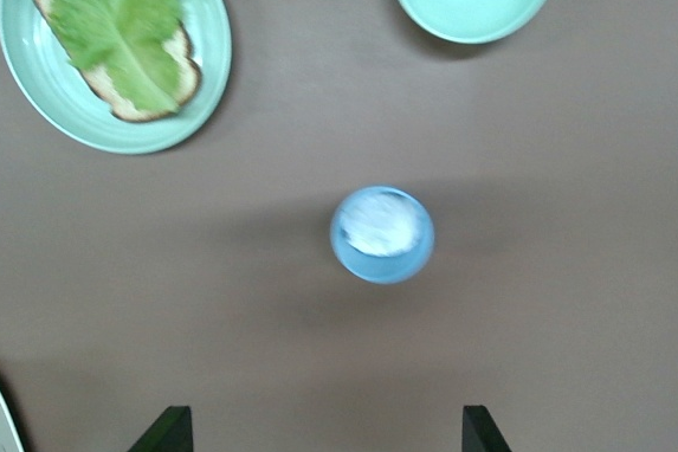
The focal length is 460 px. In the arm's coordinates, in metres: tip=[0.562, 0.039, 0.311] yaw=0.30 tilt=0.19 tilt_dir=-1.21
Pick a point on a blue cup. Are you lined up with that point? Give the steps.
Blue cup: pixel (381, 228)
Going straight down, the gripper lands at: (342, 229)
Error right in the image: about 0.036 m
Error up in the image: about -0.001 m
Image right, in the arm's axes = (cos(yaw), sin(yaw)) = (cos(0.30), sin(0.30)) = (0.955, 0.296)
Image up, in the arm's axes = (-sin(yaw), cos(yaw)) = (-0.296, 0.955)
Move = error right * image right + error up * image up = 0.036 * (0.955, 0.296) + (-0.001) * (-0.296, 0.955) = (0.035, 0.010) m
Goal = tip + move = (0.562, 0.039) + (0.035, 0.010) = (0.597, 0.049) m
Length of the move = sqrt(0.035^2 + 0.010^2) = 0.036 m
Lined up (within 0.02 m)? 0.036 >= 0.02, so no
